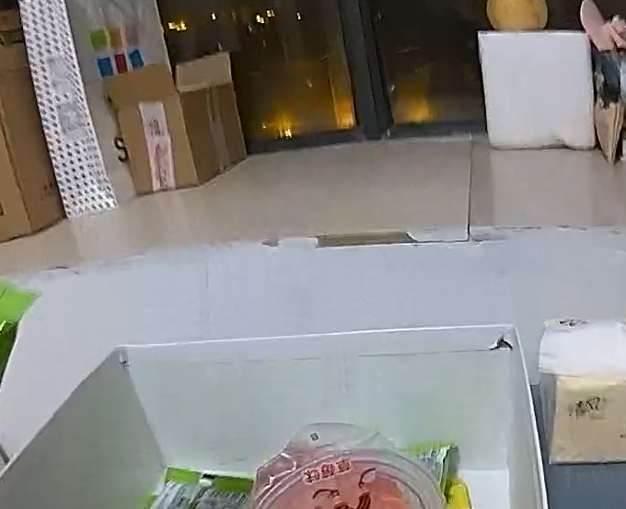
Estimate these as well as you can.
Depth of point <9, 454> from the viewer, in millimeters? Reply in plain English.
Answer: The distance between the lens and point <9, 454> is 805 mm.
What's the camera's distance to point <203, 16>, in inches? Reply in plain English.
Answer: The depth of point <203, 16> is 41.1 in.
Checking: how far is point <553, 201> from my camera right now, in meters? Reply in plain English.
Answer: Relative to the camera, point <553, 201> sits at a depth of 0.543 m.
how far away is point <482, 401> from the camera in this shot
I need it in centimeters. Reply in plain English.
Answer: Point <482, 401> has a depth from the camera of 34.7 cm.
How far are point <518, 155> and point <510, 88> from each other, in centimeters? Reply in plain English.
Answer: A string stretched from point <518, 155> to point <510, 88> would measure 10.2 cm.
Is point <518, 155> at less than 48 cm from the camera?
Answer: No.
